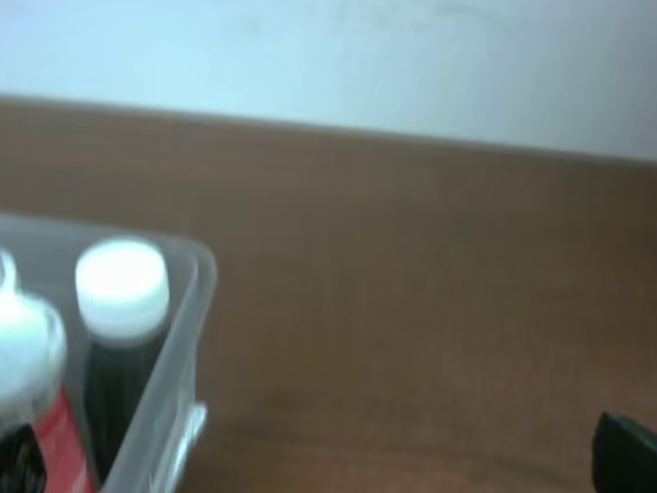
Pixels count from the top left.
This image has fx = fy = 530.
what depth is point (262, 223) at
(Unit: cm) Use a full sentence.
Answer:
From the lens, point (262, 223) is about 42.1 centimeters away.
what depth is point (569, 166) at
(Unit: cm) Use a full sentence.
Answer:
From the lens, point (569, 166) is about 57.9 centimeters away.
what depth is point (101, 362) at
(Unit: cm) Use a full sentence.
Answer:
From the lens, point (101, 362) is about 17.2 centimeters away.
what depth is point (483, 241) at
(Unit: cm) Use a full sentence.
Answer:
From the lens, point (483, 241) is about 43.5 centimeters away.
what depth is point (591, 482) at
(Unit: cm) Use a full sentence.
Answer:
From the lens, point (591, 482) is about 8.8 centimeters away.
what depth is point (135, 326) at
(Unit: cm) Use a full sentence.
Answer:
From the lens, point (135, 326) is about 16.8 centimeters away.
